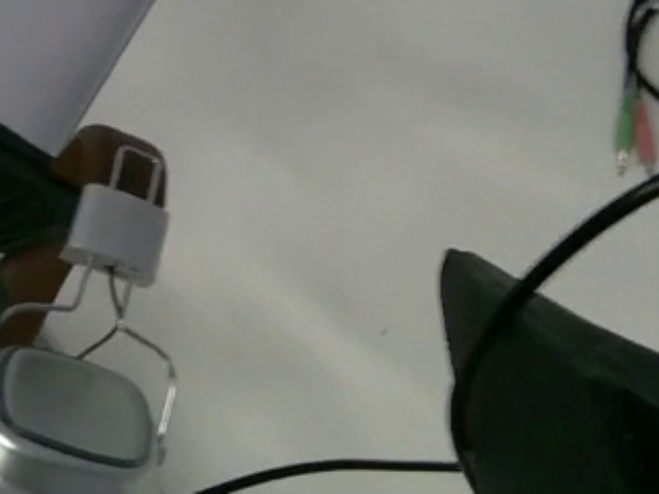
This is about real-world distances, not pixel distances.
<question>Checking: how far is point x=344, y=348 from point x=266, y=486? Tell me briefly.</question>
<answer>They're about 4.0 inches apart.</answer>
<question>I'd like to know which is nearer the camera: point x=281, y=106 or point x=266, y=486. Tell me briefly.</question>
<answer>That's point x=266, y=486.</answer>
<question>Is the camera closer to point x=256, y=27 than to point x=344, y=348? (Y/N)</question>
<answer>N</answer>
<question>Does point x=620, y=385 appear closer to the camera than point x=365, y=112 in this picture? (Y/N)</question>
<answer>Y</answer>
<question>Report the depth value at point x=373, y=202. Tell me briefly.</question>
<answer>That's 21.6 inches.</answer>
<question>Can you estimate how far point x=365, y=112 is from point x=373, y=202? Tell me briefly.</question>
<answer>About 2.8 inches apart.</answer>
